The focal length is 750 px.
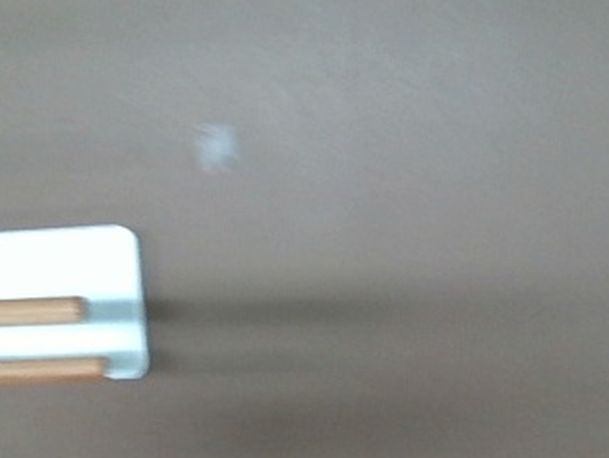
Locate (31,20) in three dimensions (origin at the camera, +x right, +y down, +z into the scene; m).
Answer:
(-0.180, -0.137, 0.503)

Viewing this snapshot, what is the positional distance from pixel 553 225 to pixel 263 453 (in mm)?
253

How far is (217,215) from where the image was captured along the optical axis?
510 millimetres

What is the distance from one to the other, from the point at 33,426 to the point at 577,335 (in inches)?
15.26

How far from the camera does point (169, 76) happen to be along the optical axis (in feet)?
1.66

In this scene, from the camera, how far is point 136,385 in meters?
0.52

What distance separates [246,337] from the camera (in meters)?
0.52

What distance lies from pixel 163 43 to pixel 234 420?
26.0 cm

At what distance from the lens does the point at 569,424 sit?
1.692ft

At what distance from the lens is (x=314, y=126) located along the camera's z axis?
0.51m

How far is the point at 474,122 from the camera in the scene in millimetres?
504

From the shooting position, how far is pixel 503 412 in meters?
0.52

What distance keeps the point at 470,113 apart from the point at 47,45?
0.924 feet

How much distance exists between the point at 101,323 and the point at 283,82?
0.673 feet

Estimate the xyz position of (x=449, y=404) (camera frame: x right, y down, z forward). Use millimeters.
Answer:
(101, 123, 516)

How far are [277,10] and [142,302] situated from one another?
0.698 feet

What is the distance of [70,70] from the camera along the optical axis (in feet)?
1.66

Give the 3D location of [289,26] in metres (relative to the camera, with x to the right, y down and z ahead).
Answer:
(-0.011, -0.129, 0.501)
